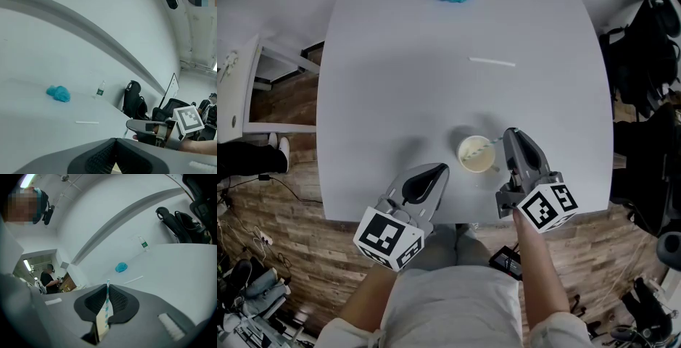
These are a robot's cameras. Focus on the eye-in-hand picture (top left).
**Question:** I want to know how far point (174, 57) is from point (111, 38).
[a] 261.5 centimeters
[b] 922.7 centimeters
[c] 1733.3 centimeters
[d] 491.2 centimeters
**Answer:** a

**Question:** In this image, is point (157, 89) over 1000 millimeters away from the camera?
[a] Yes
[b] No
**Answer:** a

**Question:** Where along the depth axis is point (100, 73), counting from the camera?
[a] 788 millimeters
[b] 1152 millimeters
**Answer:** b

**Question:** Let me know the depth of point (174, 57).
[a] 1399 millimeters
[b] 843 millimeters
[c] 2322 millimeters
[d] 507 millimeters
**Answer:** c

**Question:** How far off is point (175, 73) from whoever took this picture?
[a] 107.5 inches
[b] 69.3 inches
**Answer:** a

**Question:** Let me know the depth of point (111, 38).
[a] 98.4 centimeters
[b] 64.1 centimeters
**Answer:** a

